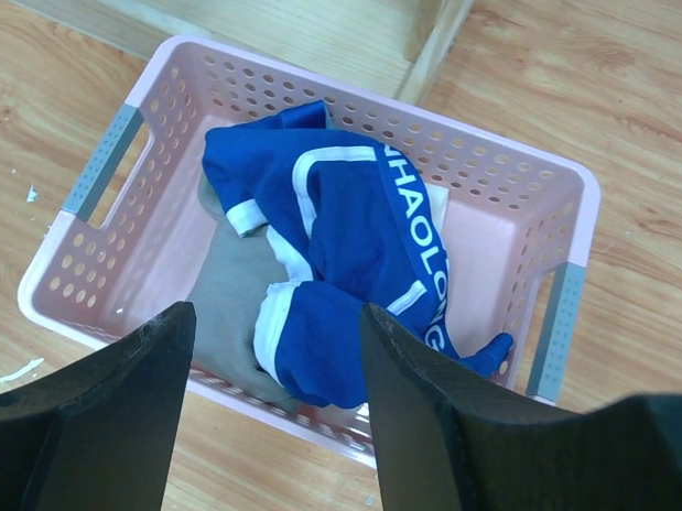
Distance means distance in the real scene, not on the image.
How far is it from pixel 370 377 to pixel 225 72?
0.27m

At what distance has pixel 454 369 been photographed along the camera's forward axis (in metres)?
0.09

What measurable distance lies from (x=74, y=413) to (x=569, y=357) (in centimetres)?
35.5

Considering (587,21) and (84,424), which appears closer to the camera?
(84,424)

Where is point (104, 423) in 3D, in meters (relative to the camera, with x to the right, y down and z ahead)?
(-0.040, 0.028, 0.076)

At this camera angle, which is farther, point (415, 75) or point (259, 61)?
point (415, 75)

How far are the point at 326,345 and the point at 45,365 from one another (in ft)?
0.71

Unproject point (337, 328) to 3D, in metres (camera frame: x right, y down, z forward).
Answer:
(-0.002, 0.039, 0.252)

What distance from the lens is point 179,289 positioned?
0.34 metres

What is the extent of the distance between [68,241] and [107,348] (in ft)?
0.66

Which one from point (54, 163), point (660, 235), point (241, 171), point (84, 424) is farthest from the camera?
point (660, 235)

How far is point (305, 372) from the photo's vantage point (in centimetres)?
25.0

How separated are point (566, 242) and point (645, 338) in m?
0.13

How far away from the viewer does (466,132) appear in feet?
1.00

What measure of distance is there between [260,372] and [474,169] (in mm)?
198

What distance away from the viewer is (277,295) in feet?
0.84

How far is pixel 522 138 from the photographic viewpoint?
404 millimetres

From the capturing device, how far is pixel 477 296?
0.36 metres

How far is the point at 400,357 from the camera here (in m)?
0.10

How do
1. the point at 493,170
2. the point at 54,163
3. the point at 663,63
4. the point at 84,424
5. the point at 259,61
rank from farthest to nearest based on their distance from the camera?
1. the point at 663,63
2. the point at 54,163
3. the point at 493,170
4. the point at 259,61
5. the point at 84,424

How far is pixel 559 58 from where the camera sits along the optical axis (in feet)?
1.41

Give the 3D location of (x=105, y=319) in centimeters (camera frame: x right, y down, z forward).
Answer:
(-17.0, 4.7, 32.6)

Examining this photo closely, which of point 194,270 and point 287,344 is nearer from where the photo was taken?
point 287,344
